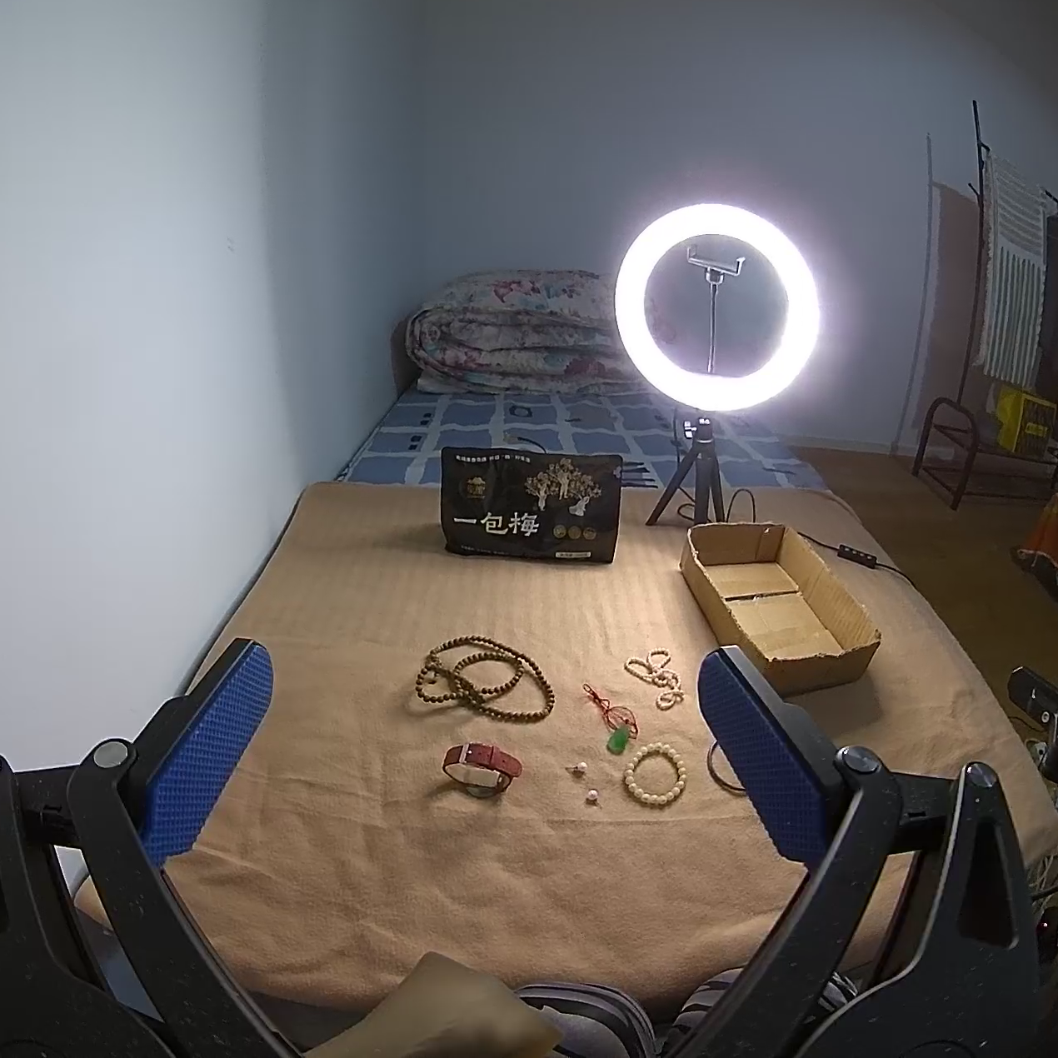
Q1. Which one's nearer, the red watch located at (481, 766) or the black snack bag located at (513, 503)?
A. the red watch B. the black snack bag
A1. A

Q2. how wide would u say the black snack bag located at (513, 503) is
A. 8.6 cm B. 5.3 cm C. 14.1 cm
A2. C

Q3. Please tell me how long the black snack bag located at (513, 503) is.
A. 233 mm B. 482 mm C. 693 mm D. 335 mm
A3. A

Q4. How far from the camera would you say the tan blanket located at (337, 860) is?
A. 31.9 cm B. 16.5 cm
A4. A

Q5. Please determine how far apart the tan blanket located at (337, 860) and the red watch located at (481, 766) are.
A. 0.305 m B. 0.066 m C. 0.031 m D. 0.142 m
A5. D

